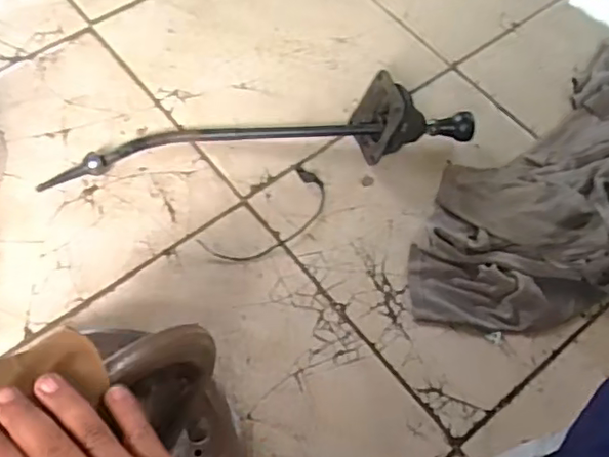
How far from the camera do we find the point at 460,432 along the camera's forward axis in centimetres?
70.7

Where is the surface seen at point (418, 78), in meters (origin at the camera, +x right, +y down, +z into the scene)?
(0.167, -0.219, 0.914)

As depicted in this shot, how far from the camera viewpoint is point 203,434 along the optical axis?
68.0cm

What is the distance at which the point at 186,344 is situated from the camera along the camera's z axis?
482mm

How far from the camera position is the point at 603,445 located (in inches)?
12.42

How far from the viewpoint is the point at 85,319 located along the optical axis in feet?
2.45

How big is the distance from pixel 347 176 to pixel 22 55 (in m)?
0.50

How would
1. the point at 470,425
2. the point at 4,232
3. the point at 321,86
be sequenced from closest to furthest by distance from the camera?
the point at 470,425
the point at 4,232
the point at 321,86

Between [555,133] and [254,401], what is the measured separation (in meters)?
0.55

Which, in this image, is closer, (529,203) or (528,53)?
(529,203)

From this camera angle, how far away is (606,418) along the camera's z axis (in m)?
0.32

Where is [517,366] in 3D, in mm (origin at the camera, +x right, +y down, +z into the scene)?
(251, 163, 739)

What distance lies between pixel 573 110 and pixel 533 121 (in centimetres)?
5.9

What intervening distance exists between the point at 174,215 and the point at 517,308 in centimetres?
44.4

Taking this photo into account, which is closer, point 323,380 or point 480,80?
point 323,380

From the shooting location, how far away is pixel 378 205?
32.73 inches

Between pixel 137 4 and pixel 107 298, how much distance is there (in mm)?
471

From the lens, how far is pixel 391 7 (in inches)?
38.43

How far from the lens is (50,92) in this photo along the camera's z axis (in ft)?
2.89

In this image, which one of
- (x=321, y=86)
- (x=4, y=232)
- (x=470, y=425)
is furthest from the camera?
(x=321, y=86)

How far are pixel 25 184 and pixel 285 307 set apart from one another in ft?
1.24

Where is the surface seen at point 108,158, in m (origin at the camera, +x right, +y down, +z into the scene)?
(-0.258, -0.092, 0.824)
